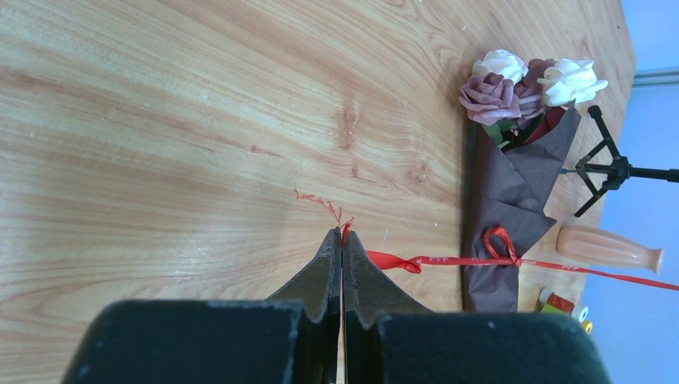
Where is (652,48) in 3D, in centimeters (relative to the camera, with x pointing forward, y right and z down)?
(71.3, 63.8, -30.6)

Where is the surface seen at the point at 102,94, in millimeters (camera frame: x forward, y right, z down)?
(137, -98, -40)

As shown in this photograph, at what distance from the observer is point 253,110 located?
0.181 metres

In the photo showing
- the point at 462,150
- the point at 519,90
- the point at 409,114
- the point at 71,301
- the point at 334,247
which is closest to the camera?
the point at 334,247

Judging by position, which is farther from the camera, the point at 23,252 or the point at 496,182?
the point at 496,182

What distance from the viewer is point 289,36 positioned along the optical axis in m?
0.188

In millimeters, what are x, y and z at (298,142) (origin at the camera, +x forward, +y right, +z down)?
(203, -28, -31)

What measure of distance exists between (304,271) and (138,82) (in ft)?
0.374

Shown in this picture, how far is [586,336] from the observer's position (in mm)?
34

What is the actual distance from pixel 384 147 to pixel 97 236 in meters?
0.180

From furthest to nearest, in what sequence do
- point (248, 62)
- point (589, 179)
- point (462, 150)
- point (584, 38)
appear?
point (589, 179)
point (584, 38)
point (462, 150)
point (248, 62)

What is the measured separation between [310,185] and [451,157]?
0.517 ft

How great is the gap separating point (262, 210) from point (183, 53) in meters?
0.086

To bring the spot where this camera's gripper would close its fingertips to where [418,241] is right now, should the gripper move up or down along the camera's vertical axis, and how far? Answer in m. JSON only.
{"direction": "down", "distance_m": 0.022}

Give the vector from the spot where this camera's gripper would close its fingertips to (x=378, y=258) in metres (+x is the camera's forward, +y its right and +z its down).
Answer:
(0.115, 0.026, 0.030)

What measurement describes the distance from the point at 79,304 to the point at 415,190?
226 millimetres

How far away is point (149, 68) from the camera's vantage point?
0.147 meters

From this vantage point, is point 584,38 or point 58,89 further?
point 584,38

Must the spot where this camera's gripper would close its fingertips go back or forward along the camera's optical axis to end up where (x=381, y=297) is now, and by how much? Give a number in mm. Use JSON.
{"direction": "back", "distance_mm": 71}

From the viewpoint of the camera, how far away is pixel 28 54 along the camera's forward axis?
0.122 m

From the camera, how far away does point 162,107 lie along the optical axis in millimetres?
153

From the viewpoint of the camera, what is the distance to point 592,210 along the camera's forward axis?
2.273 ft

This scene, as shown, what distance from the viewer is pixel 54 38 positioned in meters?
0.126

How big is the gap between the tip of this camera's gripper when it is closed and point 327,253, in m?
0.039

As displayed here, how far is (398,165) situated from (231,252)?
14.1 centimetres

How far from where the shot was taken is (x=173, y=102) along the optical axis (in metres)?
0.155

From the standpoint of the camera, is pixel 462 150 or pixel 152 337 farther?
pixel 462 150
